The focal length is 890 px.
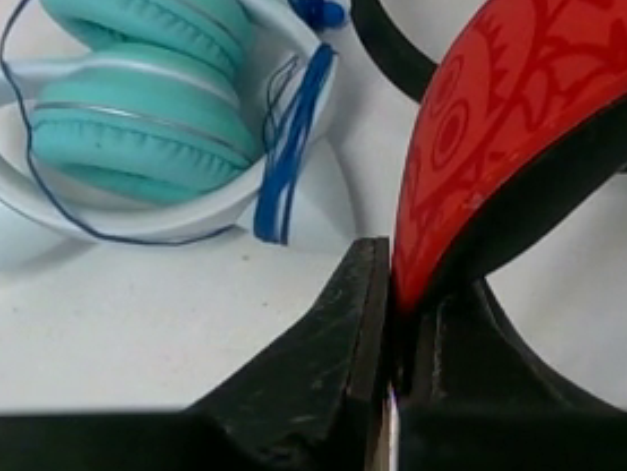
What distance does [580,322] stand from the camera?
1.238 ft

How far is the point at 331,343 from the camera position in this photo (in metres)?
0.102

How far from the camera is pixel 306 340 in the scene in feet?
0.340

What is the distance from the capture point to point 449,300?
0.115m

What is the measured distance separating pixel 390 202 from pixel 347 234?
1.36 inches

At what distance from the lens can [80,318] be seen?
0.420m

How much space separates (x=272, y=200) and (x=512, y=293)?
11.1cm

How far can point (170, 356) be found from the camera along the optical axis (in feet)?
1.340

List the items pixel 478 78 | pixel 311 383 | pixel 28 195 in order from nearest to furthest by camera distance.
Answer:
1. pixel 311 383
2. pixel 478 78
3. pixel 28 195

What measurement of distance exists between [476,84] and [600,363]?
29.1 centimetres

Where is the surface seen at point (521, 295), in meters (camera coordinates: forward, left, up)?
(0.384, -0.091, -0.026)

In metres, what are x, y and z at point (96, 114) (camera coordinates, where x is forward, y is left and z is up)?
(0.352, 0.081, 0.047)

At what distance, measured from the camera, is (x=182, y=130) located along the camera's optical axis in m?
0.355

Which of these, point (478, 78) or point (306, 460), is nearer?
point (306, 460)

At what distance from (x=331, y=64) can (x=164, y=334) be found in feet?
0.461

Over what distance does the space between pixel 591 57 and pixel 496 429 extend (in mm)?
69

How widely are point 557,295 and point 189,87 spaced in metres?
0.179

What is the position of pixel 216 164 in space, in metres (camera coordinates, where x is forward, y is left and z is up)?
(0.364, 0.038, 0.029)

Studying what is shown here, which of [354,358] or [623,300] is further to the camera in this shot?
[623,300]

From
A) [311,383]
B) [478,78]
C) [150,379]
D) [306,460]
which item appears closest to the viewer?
[306,460]

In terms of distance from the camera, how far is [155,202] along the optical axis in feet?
1.230

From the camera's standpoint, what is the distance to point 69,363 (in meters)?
0.417

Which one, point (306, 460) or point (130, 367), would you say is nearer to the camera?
point (306, 460)
